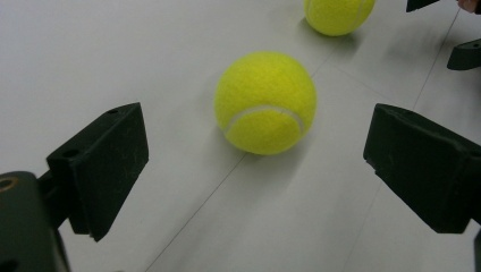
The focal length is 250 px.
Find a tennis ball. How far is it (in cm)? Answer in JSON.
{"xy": [264, 100], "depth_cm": 13.2}
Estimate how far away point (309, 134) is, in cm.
19.7
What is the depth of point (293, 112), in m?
0.136
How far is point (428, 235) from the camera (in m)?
0.167
